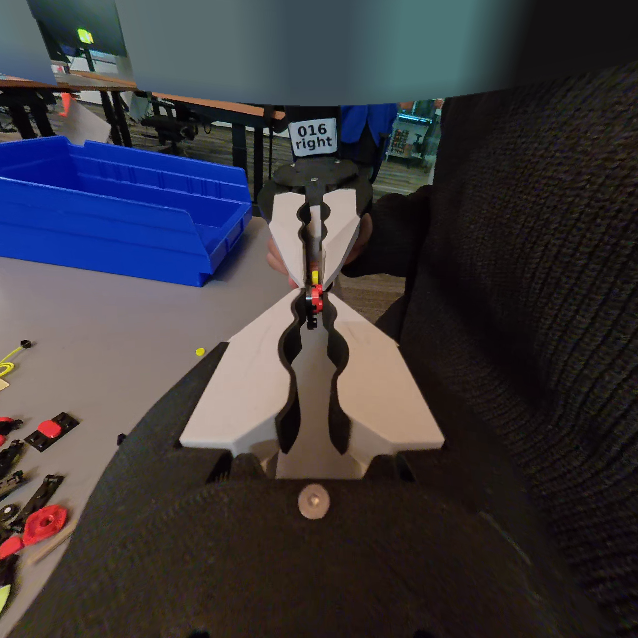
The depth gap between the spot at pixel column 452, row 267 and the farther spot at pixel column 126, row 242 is 8 cm.
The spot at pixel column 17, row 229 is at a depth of 30 cm.
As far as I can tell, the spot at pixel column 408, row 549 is 4 cm from the camera.
